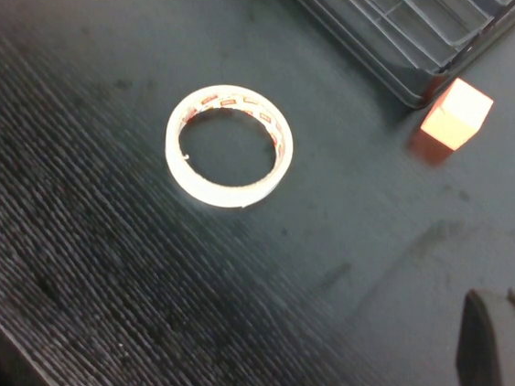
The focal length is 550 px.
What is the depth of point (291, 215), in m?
0.414
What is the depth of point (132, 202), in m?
0.383
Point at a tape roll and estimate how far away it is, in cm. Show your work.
Pixel: (218, 96)
Opposite edges: (166, 146), (292, 146)
Apparent size = 292 - 166 = 126 px
Real size: about 9.2 cm
Distance from the camera = focal length * real size / apparent size = 550 * 9.2 / 126 = 40.2 cm
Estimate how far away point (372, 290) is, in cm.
40.8
